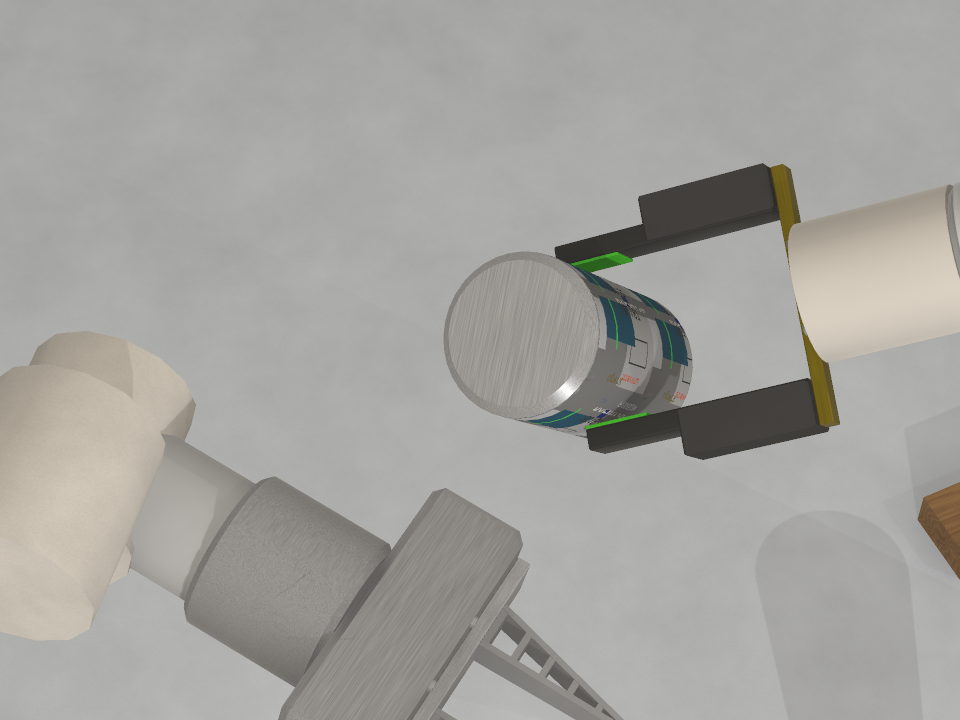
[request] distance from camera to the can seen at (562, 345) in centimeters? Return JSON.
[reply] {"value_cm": 99.2}
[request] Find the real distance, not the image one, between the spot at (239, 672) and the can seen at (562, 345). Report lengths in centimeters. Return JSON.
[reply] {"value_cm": 36.4}
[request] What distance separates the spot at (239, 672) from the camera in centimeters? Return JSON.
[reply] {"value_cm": 128.0}
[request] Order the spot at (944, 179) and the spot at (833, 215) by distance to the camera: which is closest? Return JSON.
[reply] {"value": "spot at (833, 215)"}
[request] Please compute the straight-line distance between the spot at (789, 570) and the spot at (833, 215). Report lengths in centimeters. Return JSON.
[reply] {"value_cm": 35.6}
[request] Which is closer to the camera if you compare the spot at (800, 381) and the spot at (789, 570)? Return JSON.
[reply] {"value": "spot at (800, 381)"}
